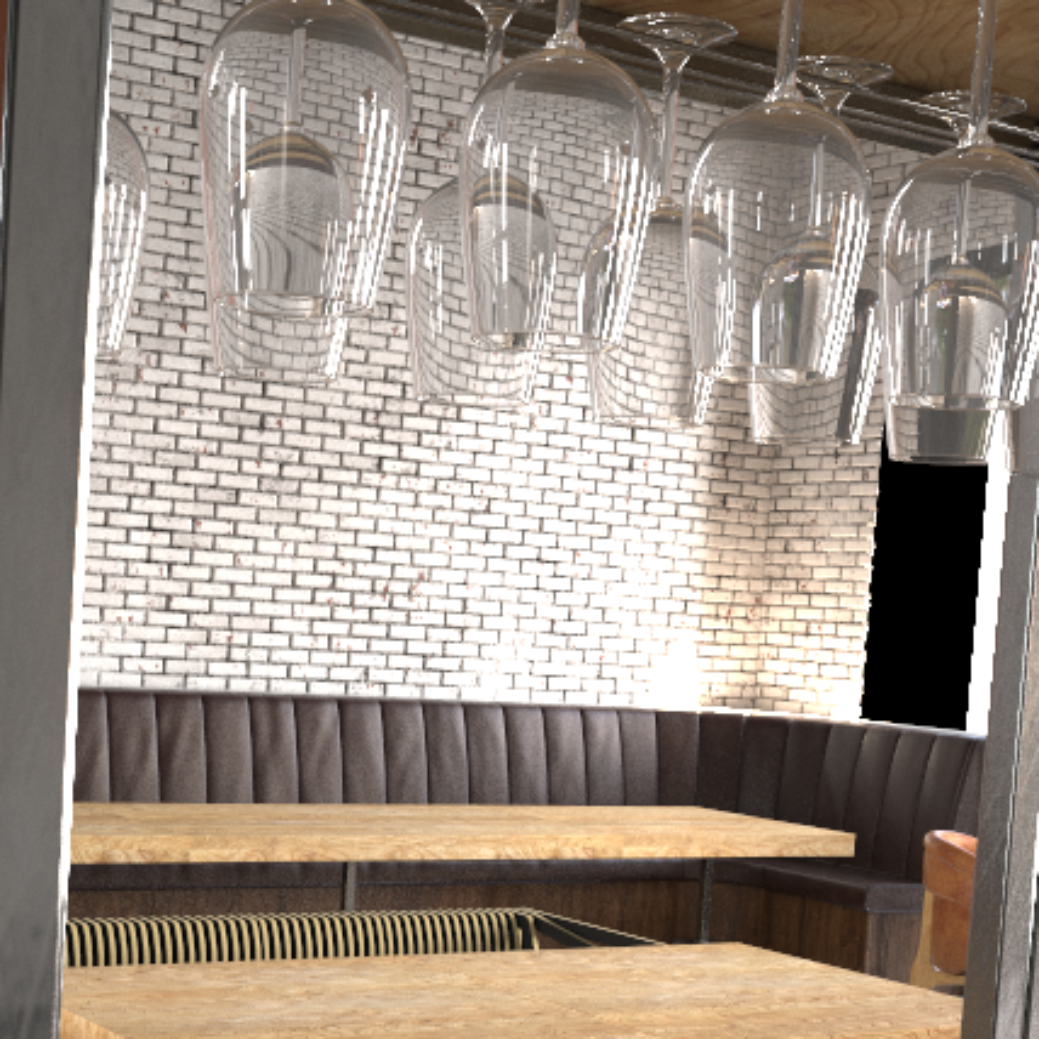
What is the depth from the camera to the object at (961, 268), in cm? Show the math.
Edge pixels: (984, 70), (926, 465)
Real span across the line of sight ≈ 30.4 cm
Span in pixels = √((984 − 926)² + (465 − 70)²) = 399 px
Focal length ≈ 2150 px
Depth = focal length × real span ÷ span in pixels = 2150 × 30.4 ÷ 399 = 163.8 cm
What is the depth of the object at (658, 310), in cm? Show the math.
Edge pixels: (674, 14), (648, 426)
Real span across the line of sight ≈ 28.5 cm
Span in pixels = √((674 − 648)² + (426 − 14)²) = 413 px
Depth = focal length × real span ÷ span in pixels = 2150 × 28.5 ÷ 413 = 148.4 cm
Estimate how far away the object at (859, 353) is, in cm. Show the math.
Edge pixels: (861, 57), (802, 446)
Real span across the line of sight ≈ 28.6 cm
Span in pixels = √((861 − 802)² + (446 − 57)²) = 393 px
Depth = focal length × real span ÷ span in pixels = 2150 × 28.6 ÷ 393 = 156.5 cm
